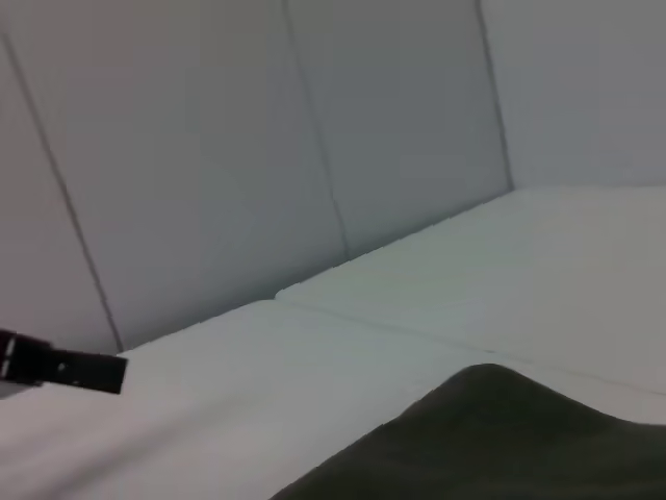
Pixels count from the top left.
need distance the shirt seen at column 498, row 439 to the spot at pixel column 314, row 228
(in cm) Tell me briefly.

It comes to 62.6 centimetres.

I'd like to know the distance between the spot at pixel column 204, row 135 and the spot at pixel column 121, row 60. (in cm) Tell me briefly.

Somewhere around 14.5 centimetres.

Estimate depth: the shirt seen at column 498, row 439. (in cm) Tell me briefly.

Looks like 44.4 centimetres.

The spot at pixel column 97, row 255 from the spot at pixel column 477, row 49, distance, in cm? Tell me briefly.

approx 76.2 centimetres

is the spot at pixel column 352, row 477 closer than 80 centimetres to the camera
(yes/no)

Yes

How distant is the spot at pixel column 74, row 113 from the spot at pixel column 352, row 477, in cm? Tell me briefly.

roughly 61.7 centimetres

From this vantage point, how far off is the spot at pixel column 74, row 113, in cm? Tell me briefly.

I'd say 81.6 centimetres.

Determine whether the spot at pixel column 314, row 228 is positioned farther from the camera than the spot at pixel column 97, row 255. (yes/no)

Yes

